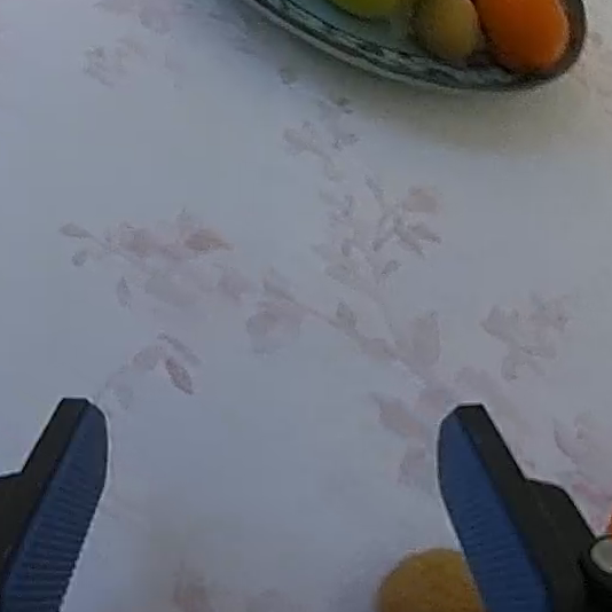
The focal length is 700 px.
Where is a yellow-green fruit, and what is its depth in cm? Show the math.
Pixel: (446, 22)
Endpoints: (416, 9), (482, 42)
Size in pixels = √((482 - 416)² + (42 - 9)²) = 74 px
Real size ≈ 2.5 cm
Distance = focal length × real size / size in pixels = 700 × 2.5 / 74 = 23.6 cm
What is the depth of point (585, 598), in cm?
6.9
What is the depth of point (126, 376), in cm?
15.8
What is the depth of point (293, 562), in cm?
14.5
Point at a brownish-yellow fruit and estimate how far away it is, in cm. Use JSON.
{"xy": [426, 602], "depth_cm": 12.8}
